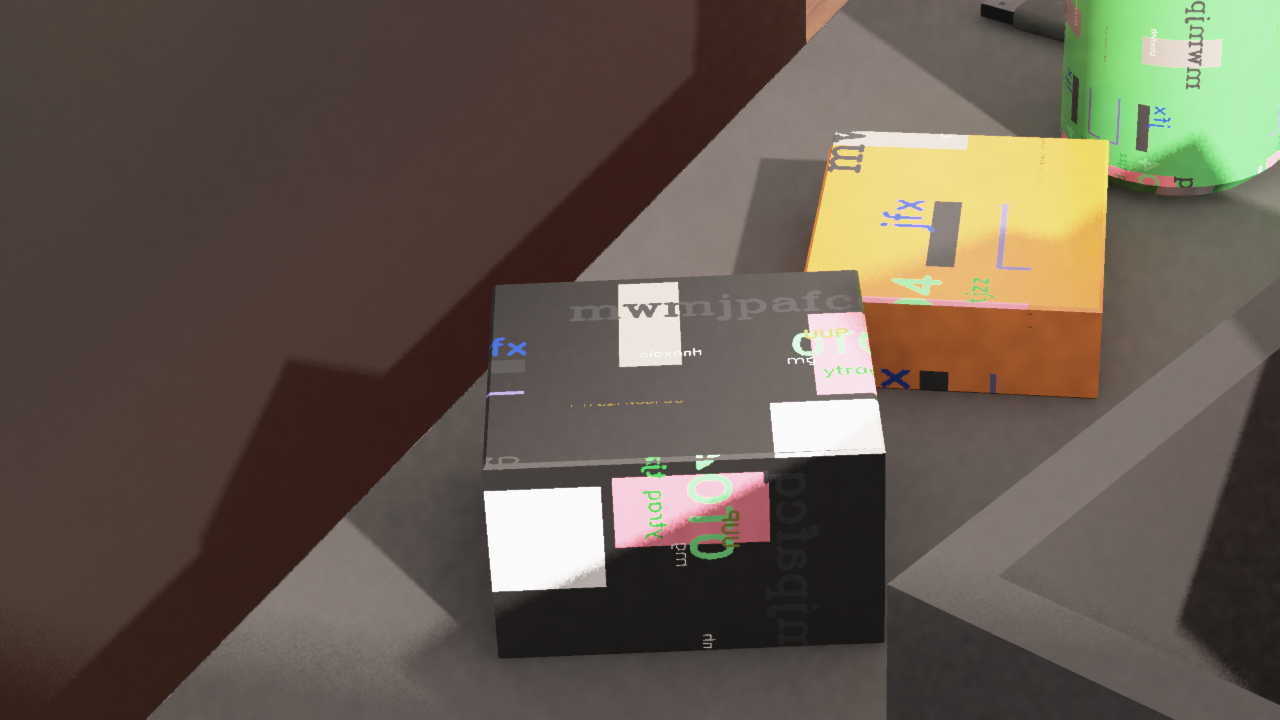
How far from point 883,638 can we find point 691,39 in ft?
1.325

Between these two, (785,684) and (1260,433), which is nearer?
(1260,433)

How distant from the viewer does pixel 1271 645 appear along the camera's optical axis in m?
0.536

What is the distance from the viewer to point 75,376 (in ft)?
2.289

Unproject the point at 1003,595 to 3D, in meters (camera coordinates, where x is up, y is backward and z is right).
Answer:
(-0.036, -0.439, 0.056)

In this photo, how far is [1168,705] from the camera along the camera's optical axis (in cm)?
41.5

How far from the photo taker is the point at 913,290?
0.695 metres

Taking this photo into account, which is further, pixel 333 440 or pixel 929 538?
pixel 333 440

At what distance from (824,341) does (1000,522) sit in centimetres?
17.8

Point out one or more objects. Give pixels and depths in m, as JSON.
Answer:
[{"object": "box", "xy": [683, 465], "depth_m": 0.595}]

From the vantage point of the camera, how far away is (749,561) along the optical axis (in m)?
0.608

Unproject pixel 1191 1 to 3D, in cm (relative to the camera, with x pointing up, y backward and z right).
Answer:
(9.3, -74.2, 14.3)

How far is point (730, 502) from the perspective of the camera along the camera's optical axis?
0.600 metres

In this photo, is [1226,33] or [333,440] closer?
[1226,33]

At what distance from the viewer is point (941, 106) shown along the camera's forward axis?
83.0 centimetres

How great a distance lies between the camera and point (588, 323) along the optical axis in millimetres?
640

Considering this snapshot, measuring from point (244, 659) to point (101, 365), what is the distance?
0.113 m

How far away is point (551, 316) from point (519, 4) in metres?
0.243
